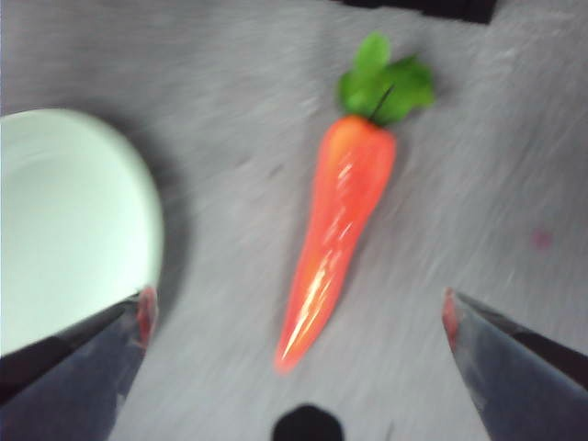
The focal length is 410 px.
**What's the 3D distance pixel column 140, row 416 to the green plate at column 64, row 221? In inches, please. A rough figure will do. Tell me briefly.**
Looks like 5in.

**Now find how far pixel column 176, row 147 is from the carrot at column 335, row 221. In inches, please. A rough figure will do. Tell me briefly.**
They're about 5in apart.

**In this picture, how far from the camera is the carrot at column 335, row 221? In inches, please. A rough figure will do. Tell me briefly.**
9in, roughly.

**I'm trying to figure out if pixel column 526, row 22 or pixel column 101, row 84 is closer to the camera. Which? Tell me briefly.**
Going with pixel column 526, row 22.

